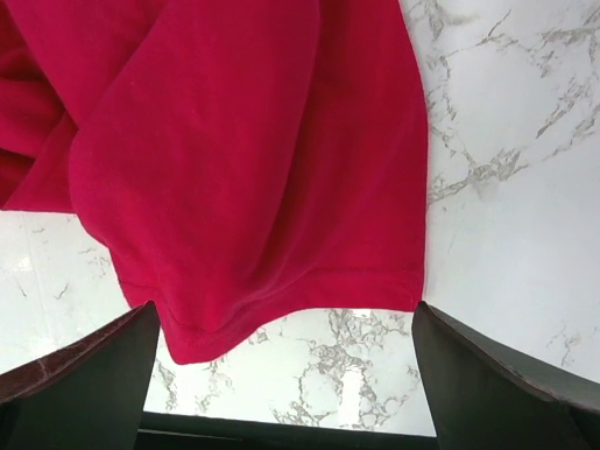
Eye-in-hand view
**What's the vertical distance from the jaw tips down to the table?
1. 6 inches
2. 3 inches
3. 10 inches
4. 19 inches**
2

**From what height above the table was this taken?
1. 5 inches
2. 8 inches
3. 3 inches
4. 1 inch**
2

